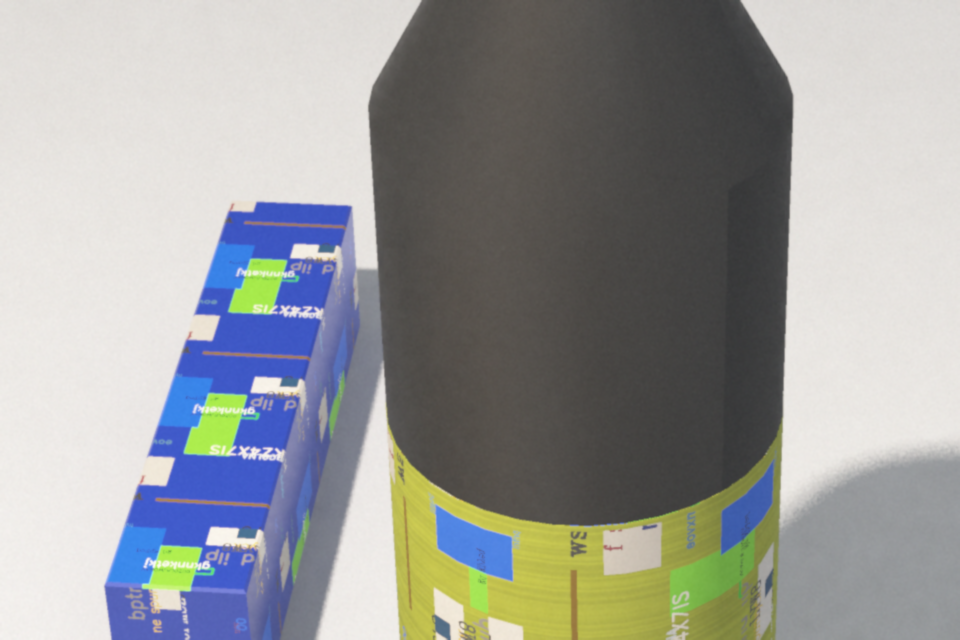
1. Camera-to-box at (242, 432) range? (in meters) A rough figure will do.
0.86 metres
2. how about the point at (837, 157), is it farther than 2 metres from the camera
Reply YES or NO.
NO
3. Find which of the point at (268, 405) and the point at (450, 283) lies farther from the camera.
the point at (268, 405)
